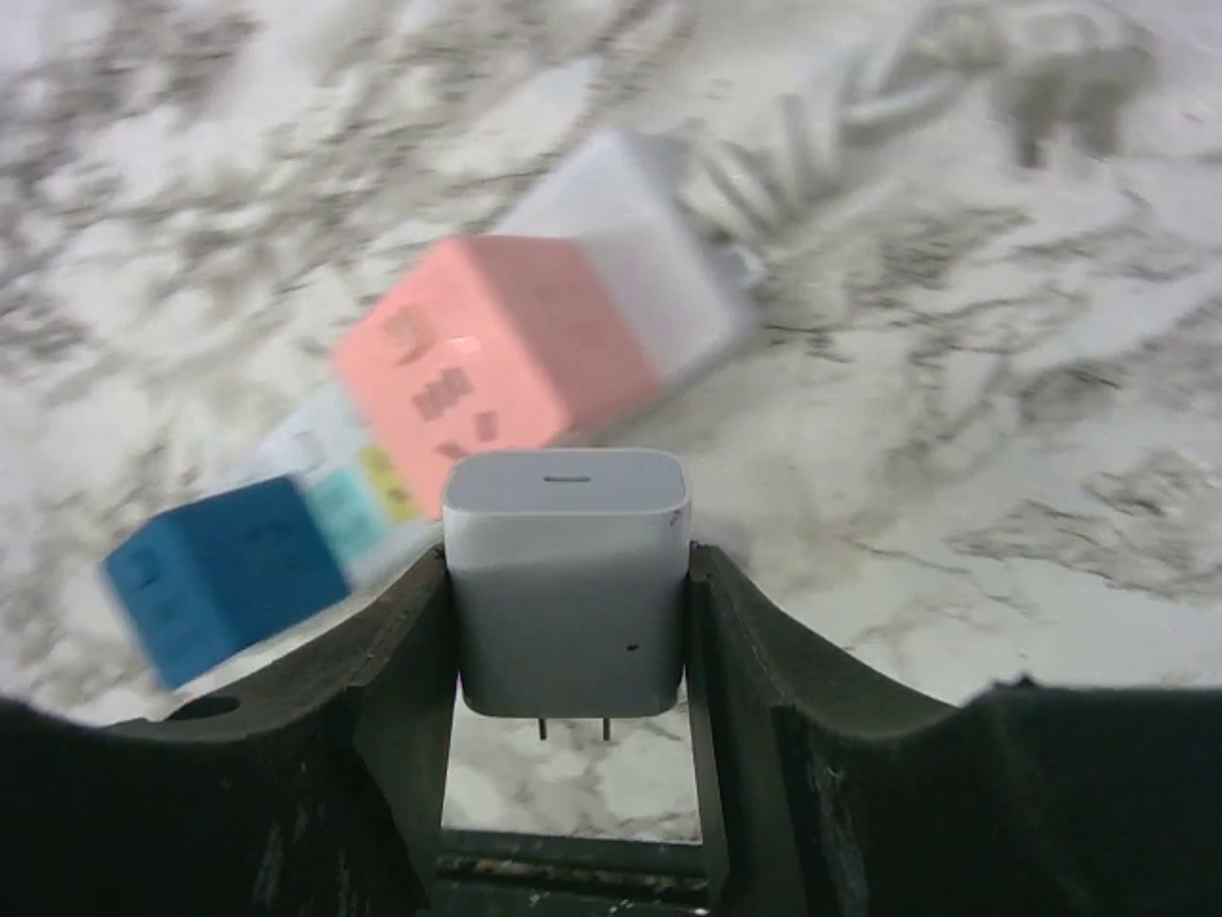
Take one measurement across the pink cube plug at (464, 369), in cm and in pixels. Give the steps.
True size ≈ 8.0 cm
Edges: (371, 427), (601, 286)
Size in the image = √((601 - 371)² + (427 - 286)²) = 270 px
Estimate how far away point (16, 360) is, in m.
0.449
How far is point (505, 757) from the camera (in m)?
0.345
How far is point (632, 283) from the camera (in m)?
0.233
